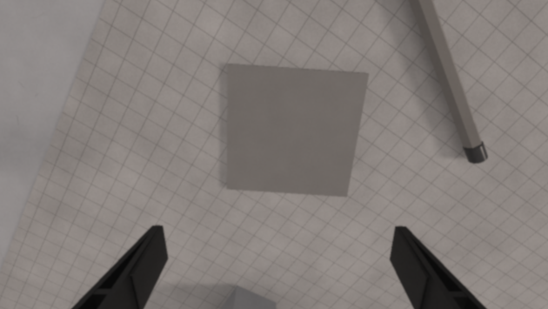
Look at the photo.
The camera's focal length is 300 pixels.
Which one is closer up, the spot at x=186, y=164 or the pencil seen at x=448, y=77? pencil seen at x=448, y=77
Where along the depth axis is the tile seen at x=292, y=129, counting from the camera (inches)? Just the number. 6.5
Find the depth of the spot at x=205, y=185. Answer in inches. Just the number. 7.1
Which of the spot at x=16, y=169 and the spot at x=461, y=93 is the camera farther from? spot at x=16, y=169
